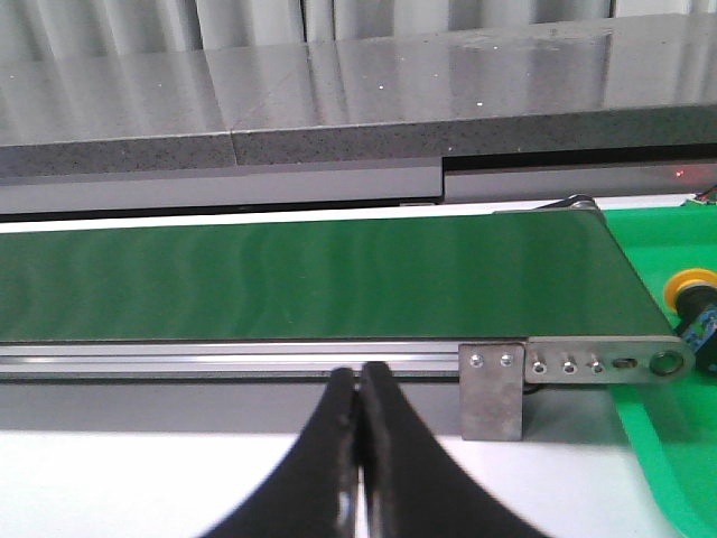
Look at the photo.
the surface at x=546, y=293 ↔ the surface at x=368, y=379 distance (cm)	24.1
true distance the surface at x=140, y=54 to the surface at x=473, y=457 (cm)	115.1
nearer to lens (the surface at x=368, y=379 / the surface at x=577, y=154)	surface at x=368, y=379
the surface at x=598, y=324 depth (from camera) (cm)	28.9
